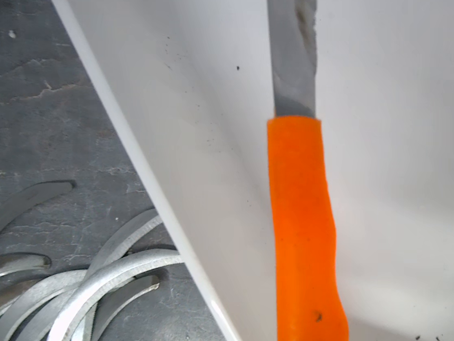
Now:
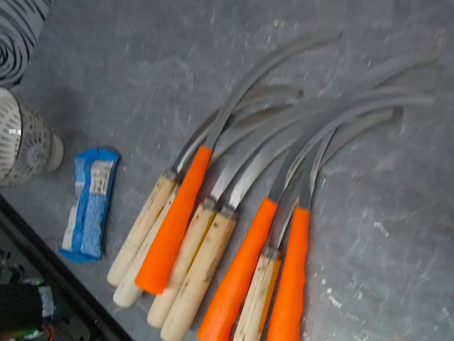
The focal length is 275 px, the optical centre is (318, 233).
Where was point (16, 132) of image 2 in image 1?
out of view
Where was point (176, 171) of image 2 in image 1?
out of view
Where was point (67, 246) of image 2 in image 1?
out of view
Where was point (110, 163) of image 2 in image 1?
out of view
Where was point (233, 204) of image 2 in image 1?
out of view
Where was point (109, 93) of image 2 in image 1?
out of view
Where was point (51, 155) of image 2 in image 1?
out of view
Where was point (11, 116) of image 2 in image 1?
out of view
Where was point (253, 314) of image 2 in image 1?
out of view
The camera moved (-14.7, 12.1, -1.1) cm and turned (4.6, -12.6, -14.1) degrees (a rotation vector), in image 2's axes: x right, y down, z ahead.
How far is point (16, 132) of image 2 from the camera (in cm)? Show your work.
In image 1: out of view, so can't triangulate
Depth by eye ≈ 36.8 cm
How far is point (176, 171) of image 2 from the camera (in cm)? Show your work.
In image 1: out of view, so can't triangulate
Depth by eye ≈ 30.0 cm
